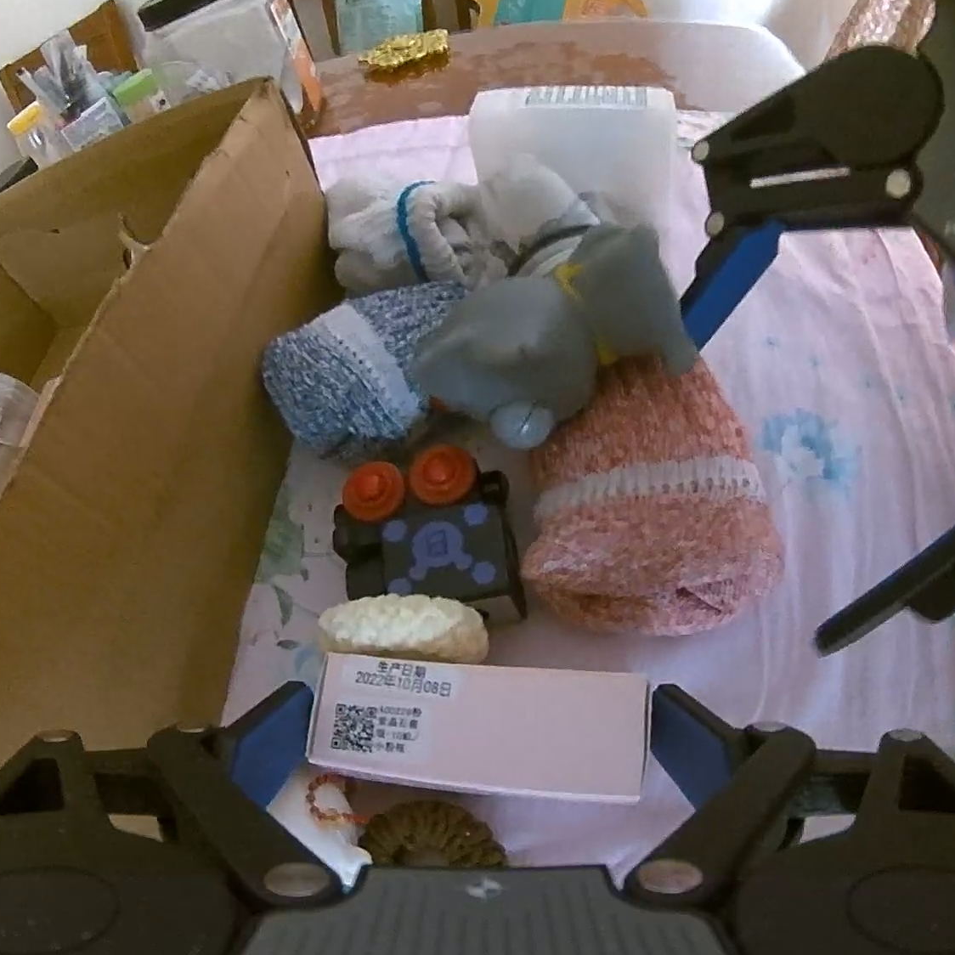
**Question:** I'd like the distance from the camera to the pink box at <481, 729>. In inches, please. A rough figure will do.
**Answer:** 5 inches

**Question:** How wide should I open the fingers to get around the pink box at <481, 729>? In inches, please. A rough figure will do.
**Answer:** 1 inch

